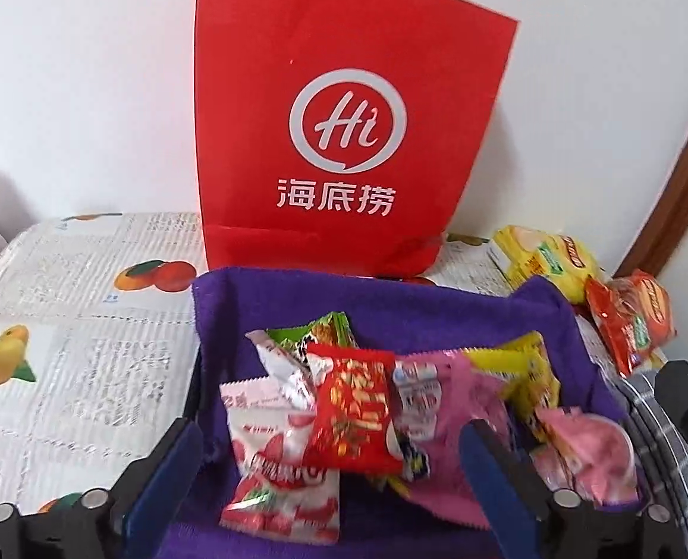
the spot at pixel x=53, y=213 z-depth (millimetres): 367
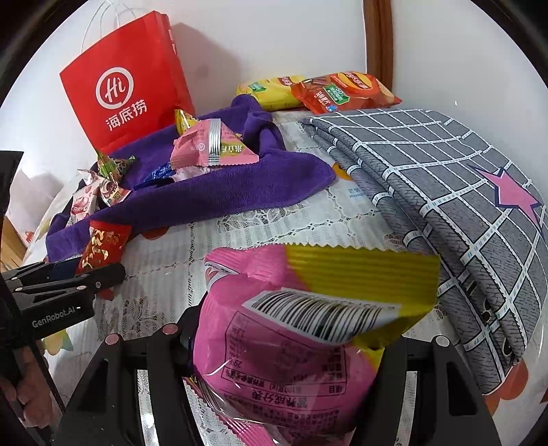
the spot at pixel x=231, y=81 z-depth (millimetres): 383
